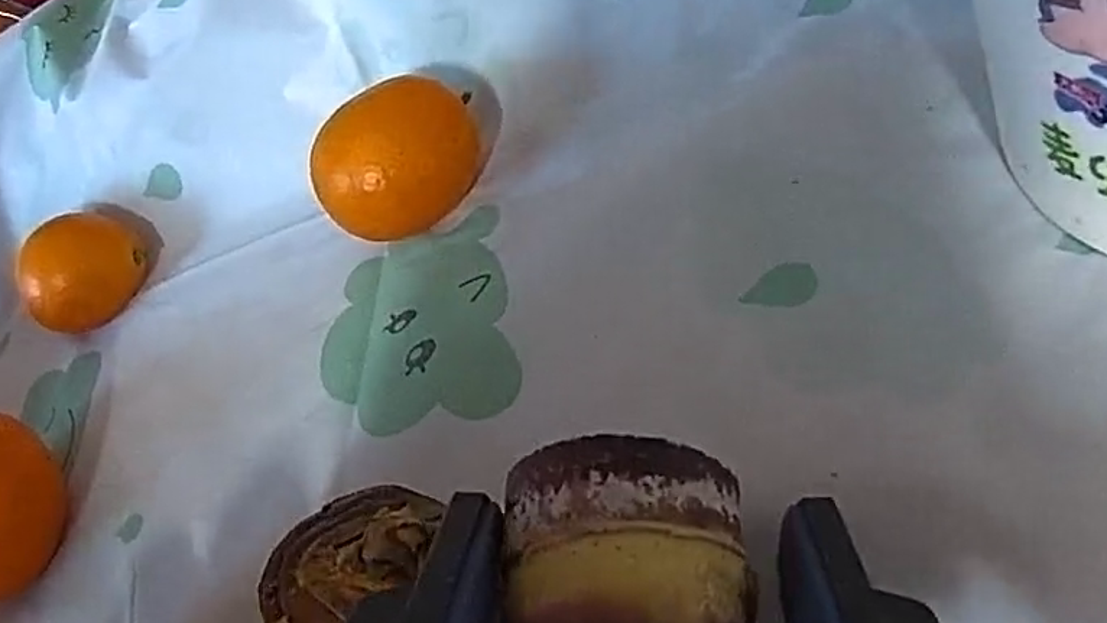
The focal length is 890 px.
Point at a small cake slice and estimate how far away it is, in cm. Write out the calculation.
Position in the image: (627, 587)
Opposite edges: (502, 574), (757, 586)
Span in the image = sqrt((757 - 502)**2 + (586 - 574)**2) = 255 px
Physical span ~ 3.1 cm
Distance = focal length * physical span / span in the image = 890 * 3.1 / 255 = 10.8 cm
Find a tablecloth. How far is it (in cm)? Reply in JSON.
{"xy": [916, 399], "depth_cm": 13.6}
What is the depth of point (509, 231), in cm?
18.9
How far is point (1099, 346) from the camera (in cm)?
13.1
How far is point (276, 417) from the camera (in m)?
0.177
